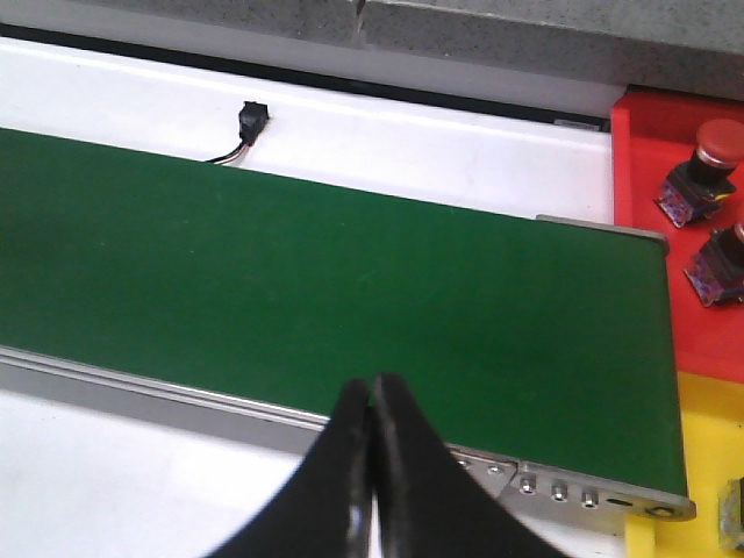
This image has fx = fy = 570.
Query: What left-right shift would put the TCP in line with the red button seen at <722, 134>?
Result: Something like 9.2 in to the right.
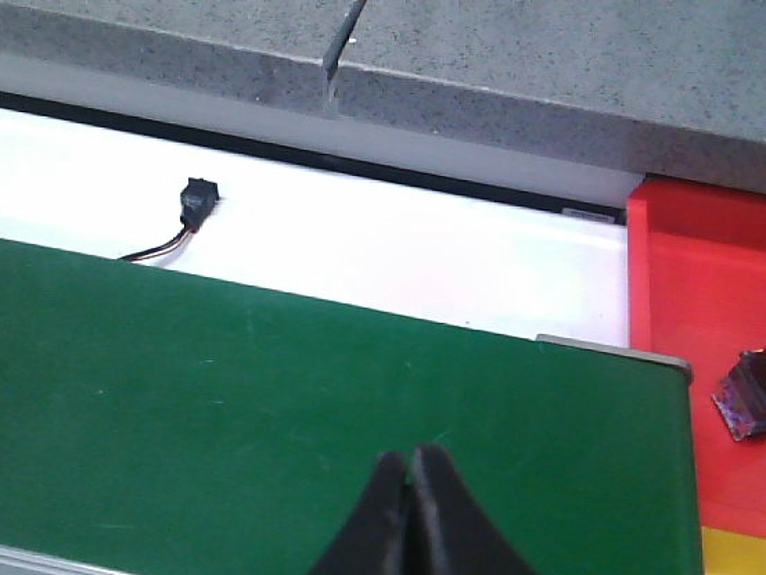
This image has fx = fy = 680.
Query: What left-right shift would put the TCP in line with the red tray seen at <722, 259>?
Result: Something like 8.7 in to the right.
